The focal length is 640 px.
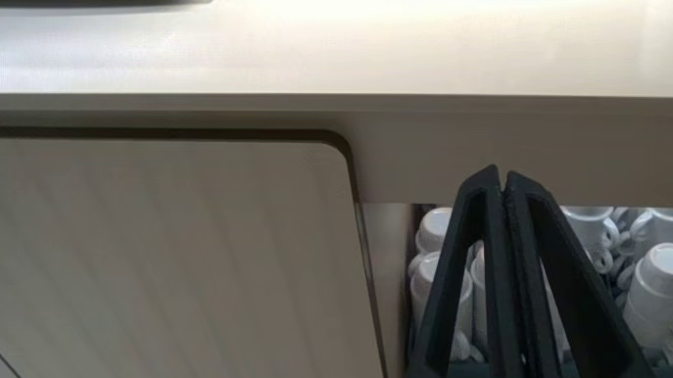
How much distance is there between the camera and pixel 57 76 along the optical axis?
1.658 feet

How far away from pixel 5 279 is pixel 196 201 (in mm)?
237

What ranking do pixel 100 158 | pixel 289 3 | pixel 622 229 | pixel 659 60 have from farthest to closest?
pixel 622 229
pixel 289 3
pixel 100 158
pixel 659 60

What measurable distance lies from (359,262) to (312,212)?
0.065 m

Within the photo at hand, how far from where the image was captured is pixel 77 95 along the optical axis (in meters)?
0.485

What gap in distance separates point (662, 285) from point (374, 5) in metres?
0.459

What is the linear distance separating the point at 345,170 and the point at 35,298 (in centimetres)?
35.8

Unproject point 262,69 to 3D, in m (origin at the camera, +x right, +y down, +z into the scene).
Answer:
(-0.051, -0.086, 0.481)

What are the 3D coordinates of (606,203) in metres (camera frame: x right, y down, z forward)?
(0.206, 0.010, 0.461)

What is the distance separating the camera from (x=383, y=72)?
0.456 metres

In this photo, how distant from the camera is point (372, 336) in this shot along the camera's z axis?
0.612 m

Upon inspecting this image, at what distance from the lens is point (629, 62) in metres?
0.431

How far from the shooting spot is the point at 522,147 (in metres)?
0.444

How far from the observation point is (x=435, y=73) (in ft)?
1.465

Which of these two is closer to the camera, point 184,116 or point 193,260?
point 184,116

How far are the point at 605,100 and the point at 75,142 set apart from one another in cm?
37.9

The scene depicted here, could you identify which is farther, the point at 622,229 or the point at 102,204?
the point at 622,229

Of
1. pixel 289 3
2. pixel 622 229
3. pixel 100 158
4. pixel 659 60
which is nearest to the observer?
pixel 659 60

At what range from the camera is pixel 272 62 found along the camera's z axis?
1.600 feet

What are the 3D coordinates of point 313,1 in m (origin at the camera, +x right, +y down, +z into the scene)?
(-0.016, -0.159, 0.563)

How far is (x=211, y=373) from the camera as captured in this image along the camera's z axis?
701 millimetres

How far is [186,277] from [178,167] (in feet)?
0.427

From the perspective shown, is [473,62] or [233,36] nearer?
[473,62]
